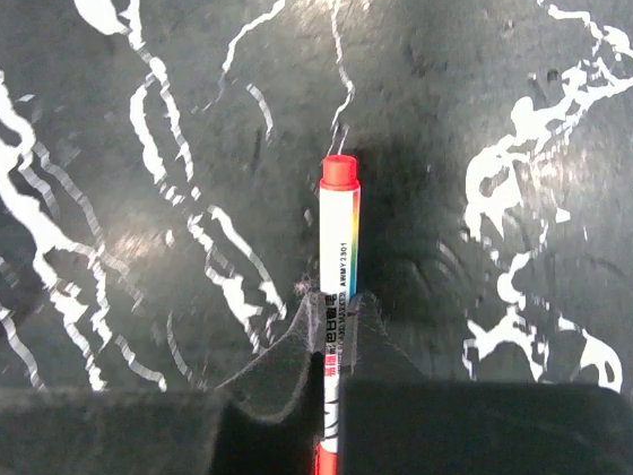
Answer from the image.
The estimated depth of the surface at x=501, y=155 from the camera is 136mm.
The camera depth at the surface at x=236, y=356 is 183mm.
From the camera's viewpoint, the farther of the surface at x=193, y=305 and the surface at x=305, y=2 is the surface at x=193, y=305.
The depth of the surface at x=560, y=380 is 161mm.
The camera sees the surface at x=373, y=345 at a depth of 99mm.
The image puts the surface at x=45, y=135 at a depth of 162mm.
In the real scene, the surface at x=560, y=380 and the surface at x=193, y=305 are separated by 131mm, point to point.
